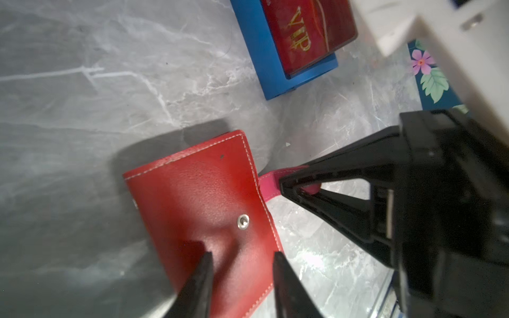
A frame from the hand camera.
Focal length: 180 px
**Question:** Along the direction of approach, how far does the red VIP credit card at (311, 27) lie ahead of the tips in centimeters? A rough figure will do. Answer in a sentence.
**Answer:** The axial distance from the jaws to the red VIP credit card at (311, 27) is 10 cm.

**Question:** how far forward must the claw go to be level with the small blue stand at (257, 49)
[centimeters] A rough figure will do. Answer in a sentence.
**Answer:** The approach-axis offset between the TCP and the small blue stand at (257, 49) is 11 cm.

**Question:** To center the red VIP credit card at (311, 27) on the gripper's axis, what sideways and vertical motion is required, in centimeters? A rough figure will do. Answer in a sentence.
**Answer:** The sideways and vertical offset from the gripper's axis to the red VIP credit card at (311, 27) is 5 cm to the right and 11 cm up.

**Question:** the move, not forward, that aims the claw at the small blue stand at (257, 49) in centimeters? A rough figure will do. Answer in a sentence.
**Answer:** To point right at the small blue stand at (257, 49), I need to shift 1 cm to the right and 10 cm up.

